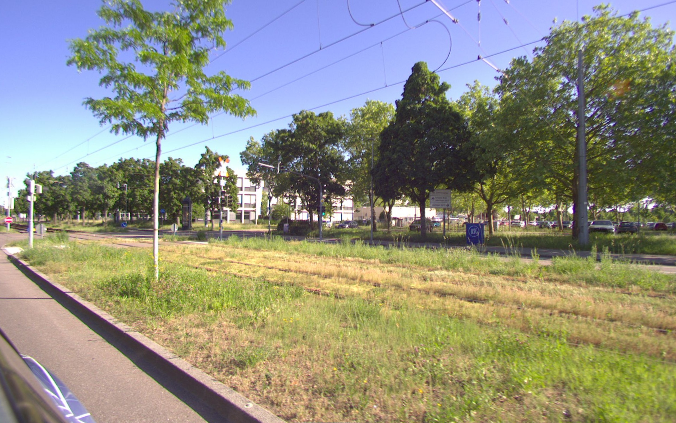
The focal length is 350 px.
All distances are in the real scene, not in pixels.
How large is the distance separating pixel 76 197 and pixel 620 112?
2475 inches

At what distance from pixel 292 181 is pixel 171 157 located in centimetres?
3144

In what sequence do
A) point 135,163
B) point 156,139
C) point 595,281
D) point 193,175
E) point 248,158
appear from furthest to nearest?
point 135,163
point 193,175
point 248,158
point 595,281
point 156,139

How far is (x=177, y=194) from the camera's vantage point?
60.8 m

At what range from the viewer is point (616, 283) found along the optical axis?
7.75 metres

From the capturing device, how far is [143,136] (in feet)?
25.1

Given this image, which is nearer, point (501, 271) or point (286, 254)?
point (501, 271)

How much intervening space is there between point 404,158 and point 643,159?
14066 mm

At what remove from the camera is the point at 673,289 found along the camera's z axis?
7119mm

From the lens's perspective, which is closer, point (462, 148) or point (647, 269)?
point (647, 269)

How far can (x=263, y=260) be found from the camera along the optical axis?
1182 cm

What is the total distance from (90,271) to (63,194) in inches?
2455

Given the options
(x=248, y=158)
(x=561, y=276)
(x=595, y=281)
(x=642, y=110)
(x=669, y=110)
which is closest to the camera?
(x=595, y=281)

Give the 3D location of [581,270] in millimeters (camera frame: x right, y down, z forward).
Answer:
(6224, 1472, 8807)

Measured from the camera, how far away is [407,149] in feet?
86.0

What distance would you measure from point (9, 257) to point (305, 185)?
26819mm

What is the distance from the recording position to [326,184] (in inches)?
1521

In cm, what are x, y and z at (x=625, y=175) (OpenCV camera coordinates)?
(1573, -184, 1885)

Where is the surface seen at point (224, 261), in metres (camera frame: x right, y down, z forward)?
(-3.57, 1.62, 11.53)

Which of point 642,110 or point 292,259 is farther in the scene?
point 642,110

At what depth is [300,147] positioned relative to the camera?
36564mm

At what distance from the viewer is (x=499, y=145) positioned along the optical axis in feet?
73.8

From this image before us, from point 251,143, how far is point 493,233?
2591 centimetres
